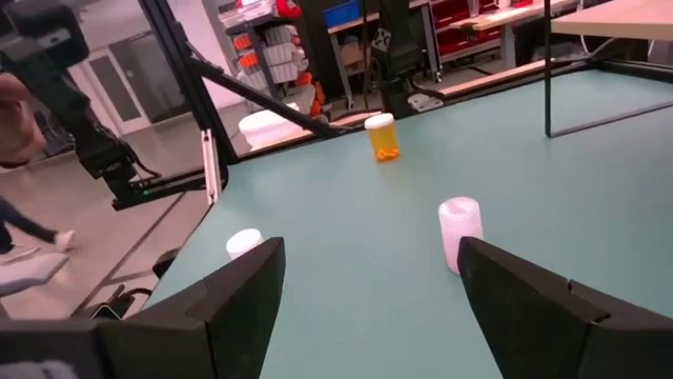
<question>Estimate how far from the lens pixel (513, 197) is.
[1] 603 mm
[2] 219 mm
[3] 363 mm</question>
<answer>[3] 363 mm</answer>
<question>Say the depth of pixel (64, 314).
[1] 2032 mm
[2] 4205 mm
[3] 982 mm</question>
<answer>[1] 2032 mm</answer>
<question>what depth is pixel (337, 332) at
[1] 132 mm
[2] 276 mm</question>
<answer>[2] 276 mm</answer>
<question>Q: distance between pixel (393, 223) and pixel (337, 332)?
[1] 458 mm
[2] 799 mm
[3] 150 mm
[4] 262 mm</question>
<answer>[3] 150 mm</answer>
<question>Camera distance of pixel (101, 292)?
[1] 433 mm
[2] 1242 mm
[3] 733 mm
[4] 2104 mm</question>
<answer>[4] 2104 mm</answer>
<question>How much farther than pixel (393, 223) is pixel (470, 112) from the camera?
[1] 597 mm
[2] 232 mm
[3] 144 mm
[4] 372 mm</question>
<answer>[2] 232 mm</answer>
<question>How distant is pixel (64, 314) from pixel (513, 197)?
[1] 2588 mm
[2] 3628 mm</question>
<answer>[1] 2588 mm</answer>
<question>Tell me how far it is between pixel (101, 292) and pixel (247, 127).
[1] 844 mm
[2] 1371 mm</question>
<answer>[2] 1371 mm</answer>
